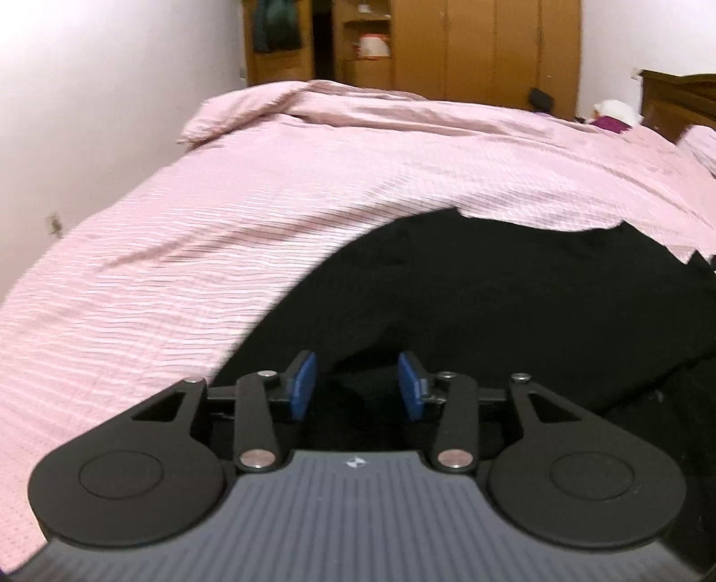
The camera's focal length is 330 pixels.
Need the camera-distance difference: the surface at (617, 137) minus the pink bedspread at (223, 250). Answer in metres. about 0.668 meters
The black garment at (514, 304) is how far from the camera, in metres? about 0.261 meters
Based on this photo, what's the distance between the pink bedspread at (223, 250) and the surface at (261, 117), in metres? about 0.778 meters
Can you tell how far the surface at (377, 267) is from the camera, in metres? about 0.299 meters
